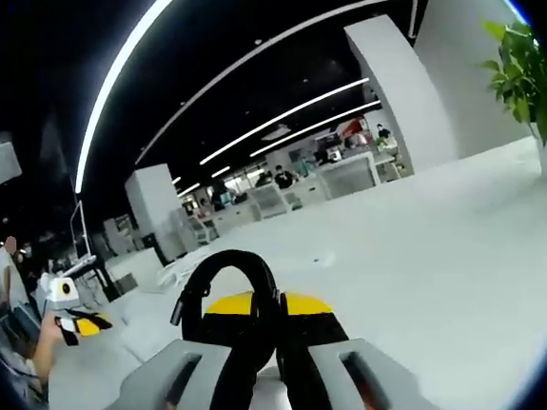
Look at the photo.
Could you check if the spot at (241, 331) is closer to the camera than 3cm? Nope
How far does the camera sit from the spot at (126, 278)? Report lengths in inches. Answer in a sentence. Relative to the camera, the spot at (126, 278) sits at a depth of 65.5in.
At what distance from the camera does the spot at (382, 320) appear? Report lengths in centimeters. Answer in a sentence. From the viewpoint of this photo, the spot at (382, 320) is 18.2cm away.
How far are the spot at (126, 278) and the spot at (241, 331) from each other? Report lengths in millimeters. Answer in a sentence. The Euclidean distance from the spot at (126, 278) to the spot at (241, 331) measures 2386mm.
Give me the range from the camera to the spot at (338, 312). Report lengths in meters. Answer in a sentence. Seen from the camera, the spot at (338, 312) lies at a depth of 0.236m.
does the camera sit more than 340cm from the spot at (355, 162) Nope
